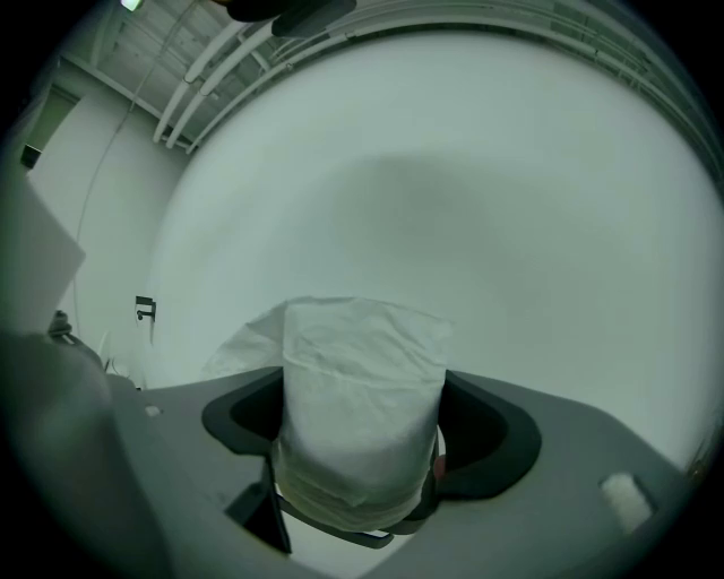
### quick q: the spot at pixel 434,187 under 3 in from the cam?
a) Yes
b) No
b

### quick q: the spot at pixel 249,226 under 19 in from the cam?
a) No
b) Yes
b

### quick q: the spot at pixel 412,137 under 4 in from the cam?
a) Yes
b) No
b

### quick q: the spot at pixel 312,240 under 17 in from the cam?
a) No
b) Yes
b

